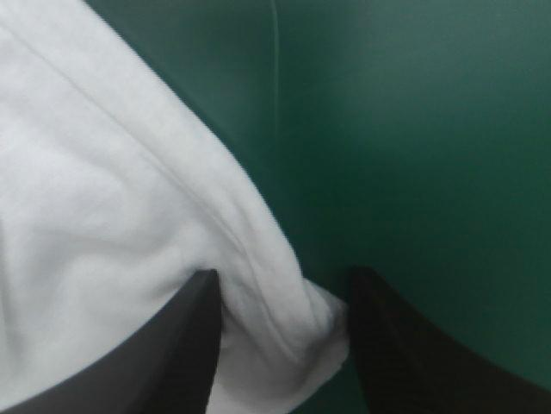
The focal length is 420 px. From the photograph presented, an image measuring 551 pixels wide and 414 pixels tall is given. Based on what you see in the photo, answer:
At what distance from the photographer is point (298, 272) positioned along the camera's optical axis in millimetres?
112

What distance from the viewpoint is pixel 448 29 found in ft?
0.30

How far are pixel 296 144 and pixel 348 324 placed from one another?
0.05m

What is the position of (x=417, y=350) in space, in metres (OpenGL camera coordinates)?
(0.026, -0.029, -0.077)

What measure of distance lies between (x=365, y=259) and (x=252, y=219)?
32 millimetres

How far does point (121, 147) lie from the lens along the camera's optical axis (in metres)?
0.10

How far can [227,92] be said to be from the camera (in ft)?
0.32

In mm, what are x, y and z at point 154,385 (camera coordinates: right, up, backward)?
(-19, -31, -67)

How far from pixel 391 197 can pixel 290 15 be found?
50 mm

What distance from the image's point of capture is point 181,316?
9.2 centimetres

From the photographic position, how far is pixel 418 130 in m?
0.10

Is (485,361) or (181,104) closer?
(485,361)

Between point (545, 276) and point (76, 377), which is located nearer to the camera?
point (76, 377)

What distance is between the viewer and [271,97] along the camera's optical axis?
3.89 inches

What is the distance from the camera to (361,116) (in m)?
0.10

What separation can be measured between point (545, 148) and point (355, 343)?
0.218 feet

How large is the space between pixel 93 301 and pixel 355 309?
0.234ft

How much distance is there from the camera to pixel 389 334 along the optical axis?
0.275 feet

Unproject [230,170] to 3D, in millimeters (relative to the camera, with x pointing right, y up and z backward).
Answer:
(-11, 4, -104)

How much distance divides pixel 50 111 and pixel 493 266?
4.63 inches

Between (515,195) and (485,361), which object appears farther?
(515,195)
